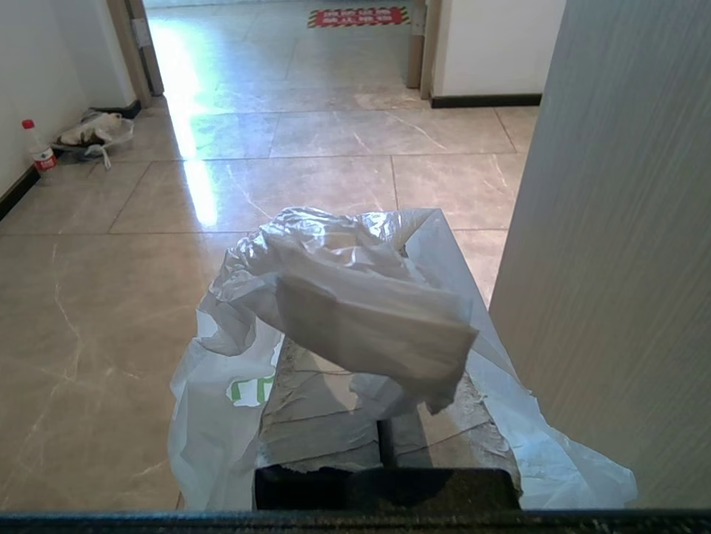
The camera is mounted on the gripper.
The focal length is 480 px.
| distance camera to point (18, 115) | 142 centimeters |
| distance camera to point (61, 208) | 138 centimeters |
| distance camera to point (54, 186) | 147 centimeters |
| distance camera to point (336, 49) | 247 centimeters |
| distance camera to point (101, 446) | 81 centimeters |
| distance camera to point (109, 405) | 87 centimeters |
